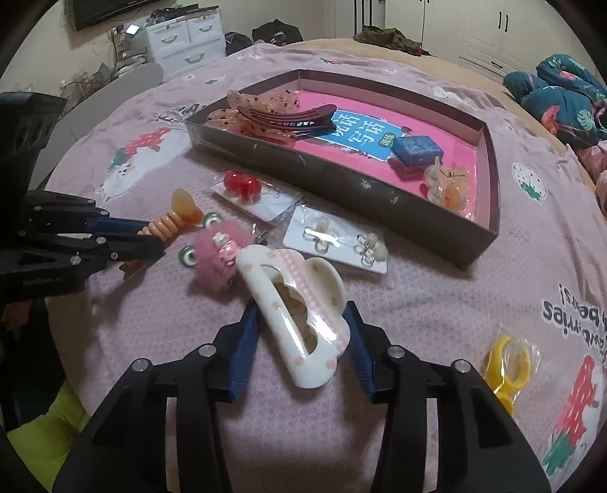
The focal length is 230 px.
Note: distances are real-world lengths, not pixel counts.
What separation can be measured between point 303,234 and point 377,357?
0.280 feet

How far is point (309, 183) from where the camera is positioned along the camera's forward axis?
16.8 centimetres

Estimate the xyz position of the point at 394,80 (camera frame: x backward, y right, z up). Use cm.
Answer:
(-33.9, 18.2, 32.9)

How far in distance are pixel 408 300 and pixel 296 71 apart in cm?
37.4

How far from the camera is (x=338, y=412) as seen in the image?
92 mm

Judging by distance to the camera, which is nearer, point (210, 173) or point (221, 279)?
point (221, 279)

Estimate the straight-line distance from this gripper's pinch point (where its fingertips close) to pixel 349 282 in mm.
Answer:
32

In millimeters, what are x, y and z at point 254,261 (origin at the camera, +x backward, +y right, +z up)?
(-113, -23, -6)

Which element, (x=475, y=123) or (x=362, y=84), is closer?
(x=475, y=123)

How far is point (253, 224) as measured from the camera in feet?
0.526

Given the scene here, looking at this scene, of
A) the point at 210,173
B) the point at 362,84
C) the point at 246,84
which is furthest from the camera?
the point at 246,84

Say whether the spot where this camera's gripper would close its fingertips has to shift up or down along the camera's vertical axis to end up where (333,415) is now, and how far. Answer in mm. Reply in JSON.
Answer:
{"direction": "down", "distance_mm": 44}

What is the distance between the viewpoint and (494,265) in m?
0.128

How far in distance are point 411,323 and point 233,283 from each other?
0.106m

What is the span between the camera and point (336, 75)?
283 millimetres

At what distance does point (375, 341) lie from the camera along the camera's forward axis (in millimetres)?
85

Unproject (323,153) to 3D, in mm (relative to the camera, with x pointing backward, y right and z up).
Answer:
(-208, 21, 91)

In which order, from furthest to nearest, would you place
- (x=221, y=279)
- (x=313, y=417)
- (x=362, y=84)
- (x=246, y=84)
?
1. (x=246, y=84)
2. (x=362, y=84)
3. (x=221, y=279)
4. (x=313, y=417)

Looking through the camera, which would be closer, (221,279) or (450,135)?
(221,279)

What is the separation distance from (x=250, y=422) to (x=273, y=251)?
0.291ft

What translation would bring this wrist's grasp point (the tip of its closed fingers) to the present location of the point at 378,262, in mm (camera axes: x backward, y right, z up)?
(-6, 45, 28)

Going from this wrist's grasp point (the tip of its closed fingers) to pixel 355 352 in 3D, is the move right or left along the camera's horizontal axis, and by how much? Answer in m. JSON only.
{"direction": "right", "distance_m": 0.021}

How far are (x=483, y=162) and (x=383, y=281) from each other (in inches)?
7.57

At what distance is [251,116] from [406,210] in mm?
179

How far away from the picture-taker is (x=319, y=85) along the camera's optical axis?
30.7cm

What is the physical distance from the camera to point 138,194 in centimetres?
19.0

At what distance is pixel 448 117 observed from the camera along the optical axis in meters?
0.231
